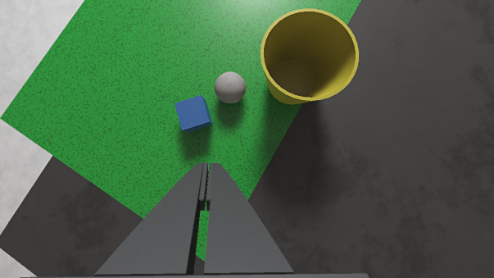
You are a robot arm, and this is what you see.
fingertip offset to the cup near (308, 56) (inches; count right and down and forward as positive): 4.4, -0.2, 8.0
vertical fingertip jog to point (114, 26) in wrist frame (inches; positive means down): -1.2
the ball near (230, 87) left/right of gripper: right
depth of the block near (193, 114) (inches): 11.9
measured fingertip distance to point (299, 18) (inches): 7.4
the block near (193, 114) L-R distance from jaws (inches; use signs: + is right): -1.2
